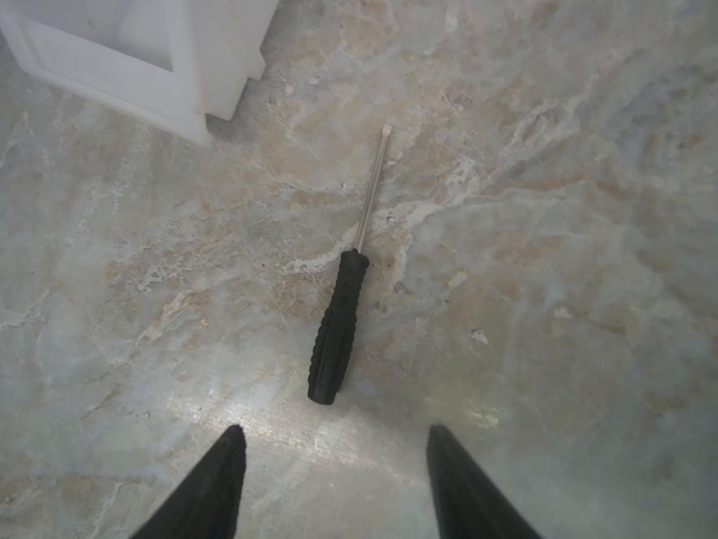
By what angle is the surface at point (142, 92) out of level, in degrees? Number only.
39
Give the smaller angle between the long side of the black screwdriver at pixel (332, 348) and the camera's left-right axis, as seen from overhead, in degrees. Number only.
75
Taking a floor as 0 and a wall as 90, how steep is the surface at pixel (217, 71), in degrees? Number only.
85
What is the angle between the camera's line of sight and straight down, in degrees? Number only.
6
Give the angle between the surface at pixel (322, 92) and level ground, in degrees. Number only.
0
